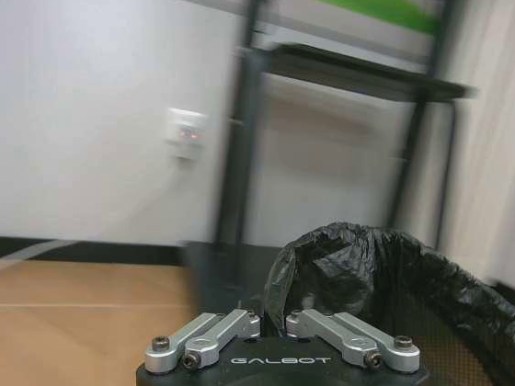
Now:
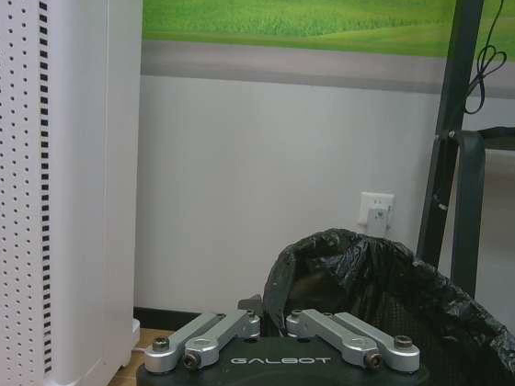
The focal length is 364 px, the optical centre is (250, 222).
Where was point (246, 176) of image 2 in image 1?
[37, 79]
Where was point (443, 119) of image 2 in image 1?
[239, 37]
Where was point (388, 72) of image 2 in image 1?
out of view
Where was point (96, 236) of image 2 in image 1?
out of view
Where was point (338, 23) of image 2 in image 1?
out of view
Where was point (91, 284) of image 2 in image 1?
out of view
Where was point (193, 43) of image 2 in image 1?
out of view
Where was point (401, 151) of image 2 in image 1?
[208, 69]
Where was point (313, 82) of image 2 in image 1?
out of view
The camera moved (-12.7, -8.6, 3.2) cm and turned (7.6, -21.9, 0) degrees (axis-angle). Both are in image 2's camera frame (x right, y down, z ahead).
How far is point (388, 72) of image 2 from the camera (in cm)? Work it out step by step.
Match in image 1: out of view, so can't triangulate
Depth by eye ≈ 88.3 cm
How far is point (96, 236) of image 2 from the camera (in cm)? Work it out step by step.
Match in image 1: out of view, so can't triangulate
Depth by eye ≈ 57.8 cm
